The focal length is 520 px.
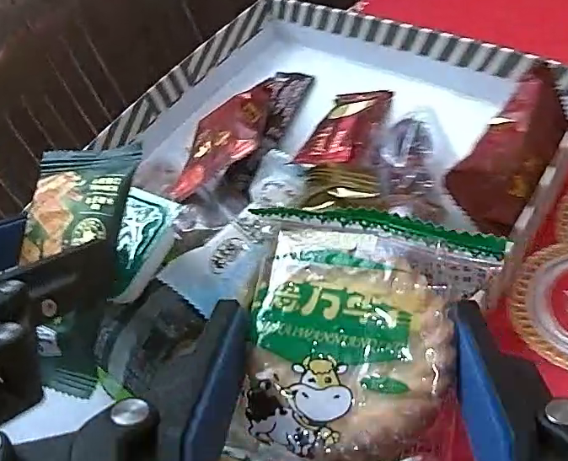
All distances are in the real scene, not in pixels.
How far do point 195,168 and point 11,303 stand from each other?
140 millimetres

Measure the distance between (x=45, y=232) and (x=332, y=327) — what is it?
0.419ft

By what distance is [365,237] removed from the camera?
122 millimetres

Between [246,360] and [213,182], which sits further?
[213,182]

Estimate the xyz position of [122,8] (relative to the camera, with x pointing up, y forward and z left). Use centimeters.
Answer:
(21.4, 46.3, 16.5)

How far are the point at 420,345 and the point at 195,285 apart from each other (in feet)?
0.406

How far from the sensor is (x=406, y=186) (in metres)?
0.185

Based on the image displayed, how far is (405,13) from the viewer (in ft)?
1.106

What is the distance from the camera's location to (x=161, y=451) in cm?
7.7

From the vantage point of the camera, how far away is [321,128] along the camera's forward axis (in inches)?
10.23

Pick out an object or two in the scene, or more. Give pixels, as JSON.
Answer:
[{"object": "clear green-printed wrapper", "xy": [345, 351]}]

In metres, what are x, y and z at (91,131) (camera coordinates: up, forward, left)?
(0.098, 0.510, 0.203)

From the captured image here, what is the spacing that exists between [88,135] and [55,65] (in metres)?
0.087

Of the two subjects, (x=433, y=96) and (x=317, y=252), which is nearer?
(x=317, y=252)

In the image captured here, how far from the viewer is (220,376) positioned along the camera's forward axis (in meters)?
0.098

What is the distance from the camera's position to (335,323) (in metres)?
0.113

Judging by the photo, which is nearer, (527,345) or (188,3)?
(527,345)

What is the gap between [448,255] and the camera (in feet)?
0.389
